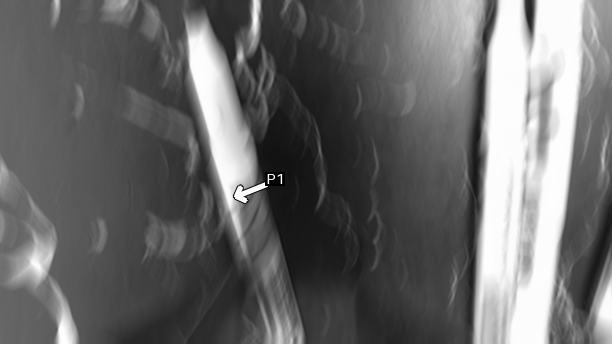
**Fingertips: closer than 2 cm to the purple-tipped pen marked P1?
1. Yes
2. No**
2

